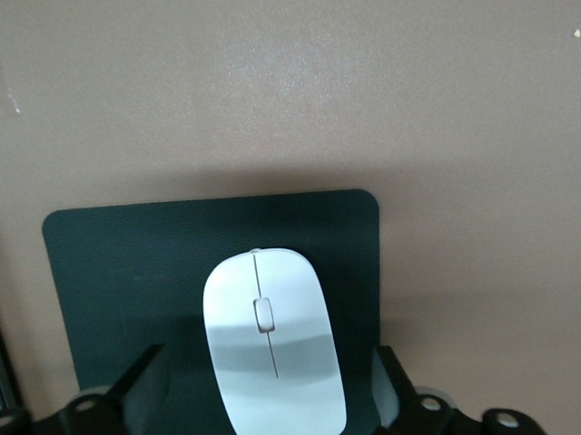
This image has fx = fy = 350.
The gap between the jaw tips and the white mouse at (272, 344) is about 5 millimeters.
